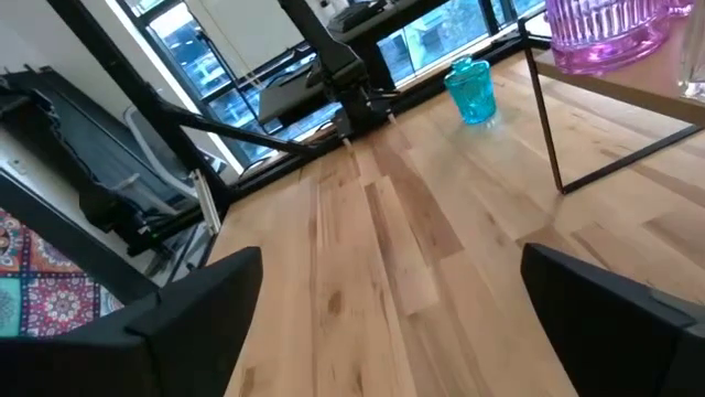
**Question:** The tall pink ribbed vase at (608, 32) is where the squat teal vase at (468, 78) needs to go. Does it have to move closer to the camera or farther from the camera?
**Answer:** closer

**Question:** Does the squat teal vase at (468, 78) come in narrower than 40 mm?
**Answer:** no

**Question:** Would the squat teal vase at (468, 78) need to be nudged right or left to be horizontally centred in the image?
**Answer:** left

